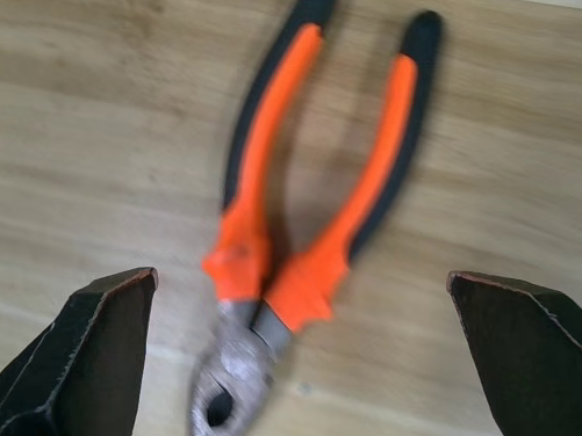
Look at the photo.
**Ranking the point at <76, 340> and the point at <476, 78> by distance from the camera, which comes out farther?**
the point at <476, 78>

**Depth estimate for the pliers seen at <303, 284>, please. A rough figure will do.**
~15 cm

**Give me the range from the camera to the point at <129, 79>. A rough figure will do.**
~16 cm

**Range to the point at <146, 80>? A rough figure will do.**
~16 cm

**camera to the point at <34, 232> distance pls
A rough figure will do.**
~16 cm

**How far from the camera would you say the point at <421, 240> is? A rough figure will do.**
~15 cm

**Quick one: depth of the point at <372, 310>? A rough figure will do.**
~15 cm

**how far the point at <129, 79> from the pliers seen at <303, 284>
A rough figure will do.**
~10 cm

